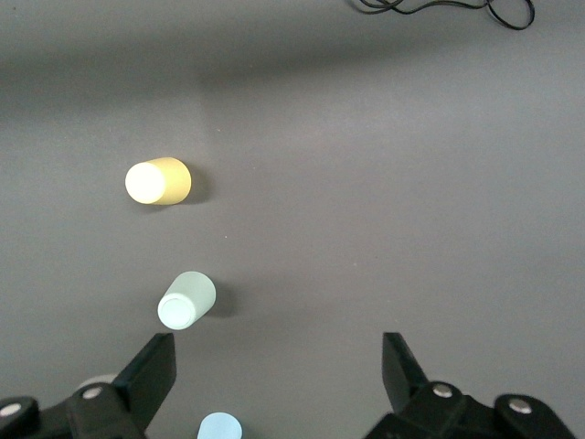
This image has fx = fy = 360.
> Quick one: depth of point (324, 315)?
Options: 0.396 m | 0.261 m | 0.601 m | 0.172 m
0.601 m
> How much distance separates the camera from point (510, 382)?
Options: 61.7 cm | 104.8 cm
61.7 cm
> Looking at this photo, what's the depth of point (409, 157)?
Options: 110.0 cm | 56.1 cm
56.1 cm
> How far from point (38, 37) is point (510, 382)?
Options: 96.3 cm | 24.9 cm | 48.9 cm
96.3 cm
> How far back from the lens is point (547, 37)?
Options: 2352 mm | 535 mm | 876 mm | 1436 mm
535 mm
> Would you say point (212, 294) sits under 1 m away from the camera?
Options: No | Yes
Yes
